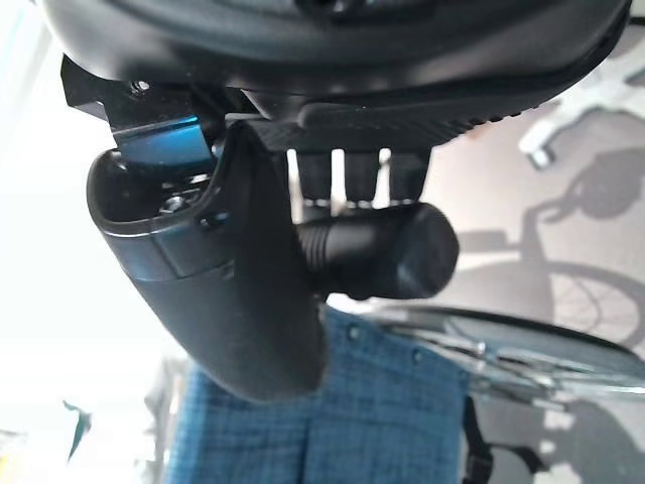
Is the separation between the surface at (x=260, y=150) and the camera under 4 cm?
Nope
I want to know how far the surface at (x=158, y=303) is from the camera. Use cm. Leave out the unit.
6.9
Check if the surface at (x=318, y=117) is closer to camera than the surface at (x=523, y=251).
Yep
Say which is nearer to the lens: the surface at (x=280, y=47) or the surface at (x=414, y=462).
surface at (x=280, y=47)
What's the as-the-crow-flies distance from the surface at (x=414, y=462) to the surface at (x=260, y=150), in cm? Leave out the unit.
37.3
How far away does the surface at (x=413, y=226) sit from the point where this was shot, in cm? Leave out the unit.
10.3
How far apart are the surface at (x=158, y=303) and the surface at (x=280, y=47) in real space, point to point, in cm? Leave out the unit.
5.7
